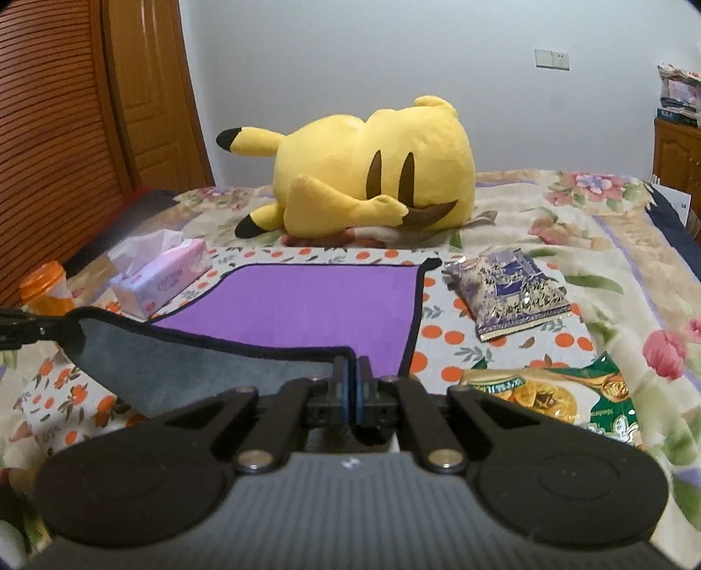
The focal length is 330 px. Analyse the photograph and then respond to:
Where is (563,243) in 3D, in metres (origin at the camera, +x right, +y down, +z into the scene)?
(0.362, -0.077, 0.468)

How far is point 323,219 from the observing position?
51.9 centimetres

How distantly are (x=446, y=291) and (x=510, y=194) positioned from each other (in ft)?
1.414

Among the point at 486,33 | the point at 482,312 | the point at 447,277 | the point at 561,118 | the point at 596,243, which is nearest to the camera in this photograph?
the point at 482,312

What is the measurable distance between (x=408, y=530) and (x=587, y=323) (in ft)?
1.183

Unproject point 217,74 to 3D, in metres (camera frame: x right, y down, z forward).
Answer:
(-0.803, -1.277, 1.514)

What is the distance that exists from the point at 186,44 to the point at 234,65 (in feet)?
1.514

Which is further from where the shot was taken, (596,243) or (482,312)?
(596,243)

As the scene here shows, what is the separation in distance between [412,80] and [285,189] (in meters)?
1.154

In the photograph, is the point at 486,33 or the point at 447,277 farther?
the point at 486,33

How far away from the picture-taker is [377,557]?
0.033 meters

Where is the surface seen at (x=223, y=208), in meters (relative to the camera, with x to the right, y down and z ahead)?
(-0.371, -0.231, 0.865)

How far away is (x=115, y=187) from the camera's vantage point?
0.797 meters

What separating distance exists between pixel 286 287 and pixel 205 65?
1913 millimetres

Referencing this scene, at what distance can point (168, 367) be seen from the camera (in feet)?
0.587

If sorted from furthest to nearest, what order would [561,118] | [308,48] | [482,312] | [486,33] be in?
1. [308,48]
2. [561,118]
3. [486,33]
4. [482,312]

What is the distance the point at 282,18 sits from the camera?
1.241 m

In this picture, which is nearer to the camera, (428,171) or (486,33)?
(428,171)

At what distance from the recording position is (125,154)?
79.0 cm

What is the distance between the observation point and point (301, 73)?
1.413m

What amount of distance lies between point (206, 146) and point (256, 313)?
1.884 metres

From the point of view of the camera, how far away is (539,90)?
1.103 m

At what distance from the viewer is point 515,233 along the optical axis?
510 millimetres
